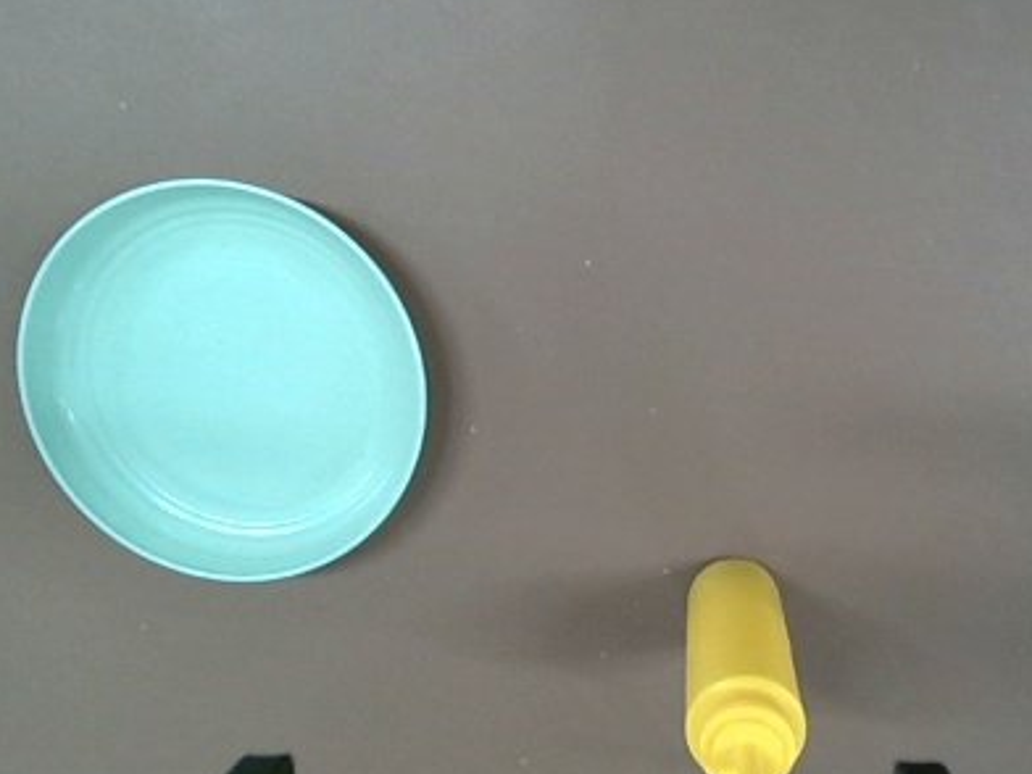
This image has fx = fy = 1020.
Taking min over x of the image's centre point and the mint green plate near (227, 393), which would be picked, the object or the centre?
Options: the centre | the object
the object
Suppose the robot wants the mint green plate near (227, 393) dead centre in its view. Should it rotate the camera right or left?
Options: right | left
left
